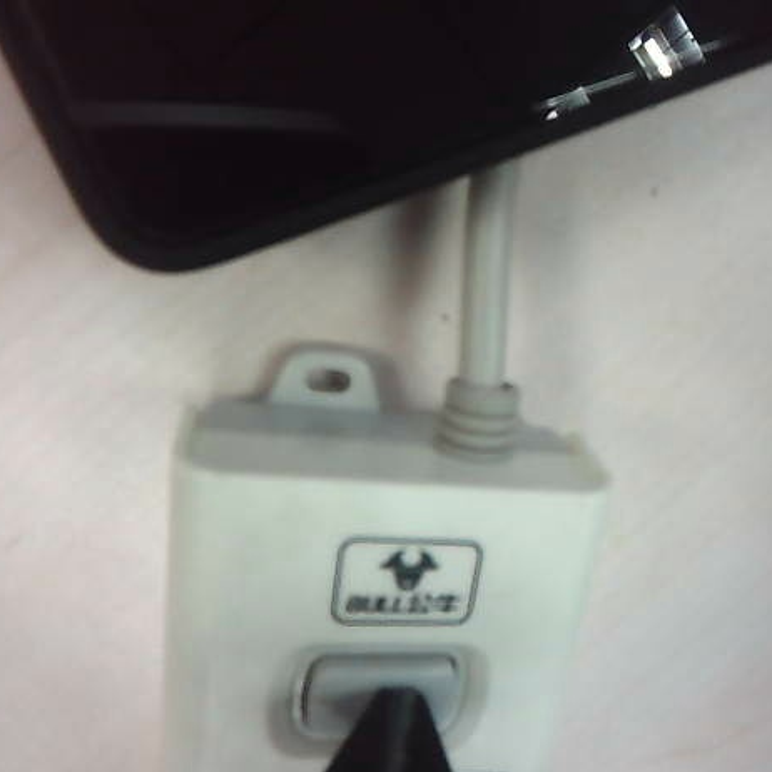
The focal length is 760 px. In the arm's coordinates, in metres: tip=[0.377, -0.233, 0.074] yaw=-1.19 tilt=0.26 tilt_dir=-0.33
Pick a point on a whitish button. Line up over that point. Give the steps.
Whitish button: pixel (340, 689)
Going straight down, the gripper lands at: (395, 670)
Gap right in the picture ≈ -0.007 m
Gap up in the picture ≈ -0.001 m
Picture right, in the arm's axes = (cos(yaw), sin(yaw)) = (cos(-1.19), sin(-1.19)) = (0.372, -0.928)
Picture up, in the arm's axes = (-sin(yaw), cos(yaw)) = (0.928, 0.372)
Move = gap right × picture right + gap up × picture up = -0.007 × (0.372, -0.928) + (-0.001) × (0.928, 0.372) = (-0.004, 0.006) m
New position = tip + move = (0.377, -0.233) + (-0.004, 0.006) = (0.373, -0.227) m
Length of the move = √((-0.004)² + 0.006²) = 0.007 m
Lined up before the move (within 0.02 m)? 0.007 < 0.02, so yes
